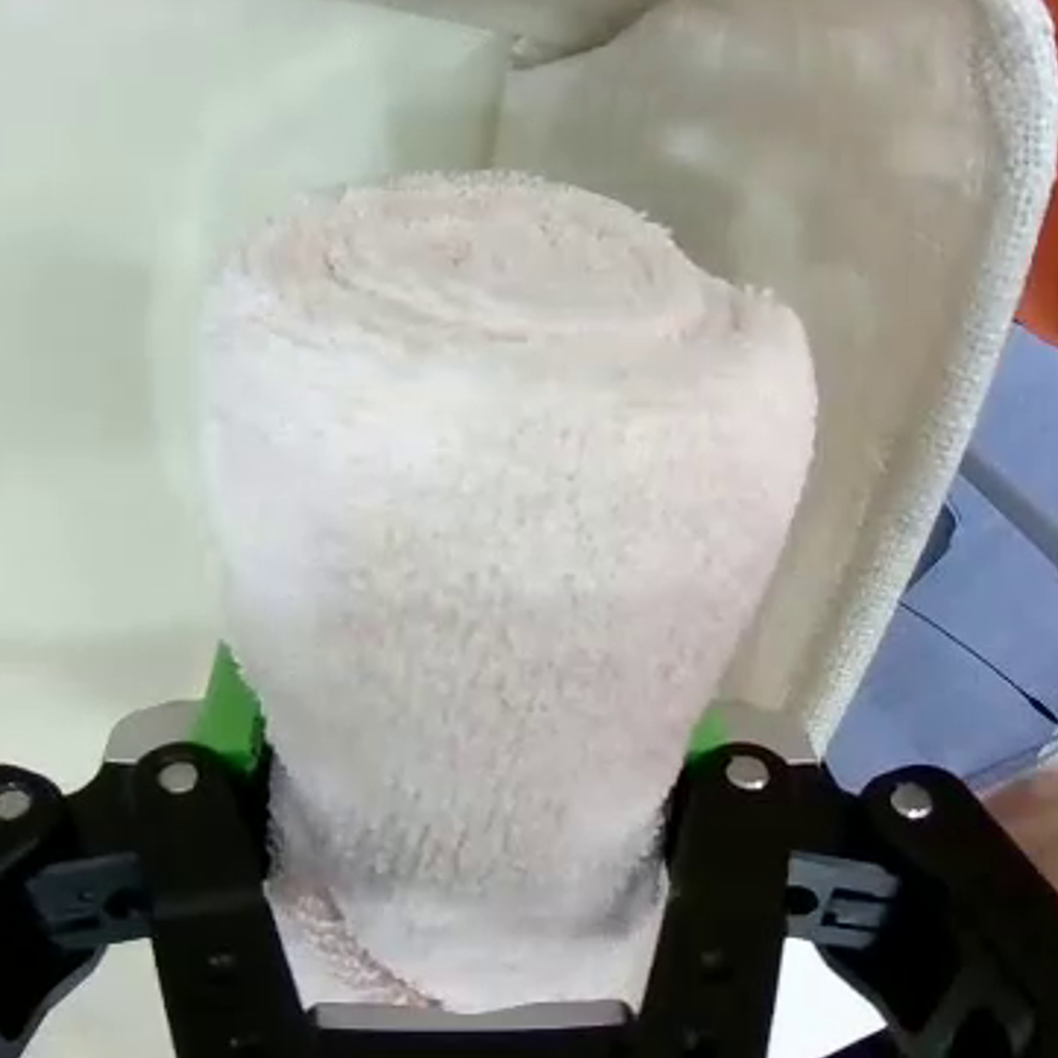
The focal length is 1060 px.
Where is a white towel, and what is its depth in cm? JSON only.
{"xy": [511, 444], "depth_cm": 8.4}
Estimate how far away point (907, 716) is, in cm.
178.3
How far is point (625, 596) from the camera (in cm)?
8.9
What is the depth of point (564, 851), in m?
0.102
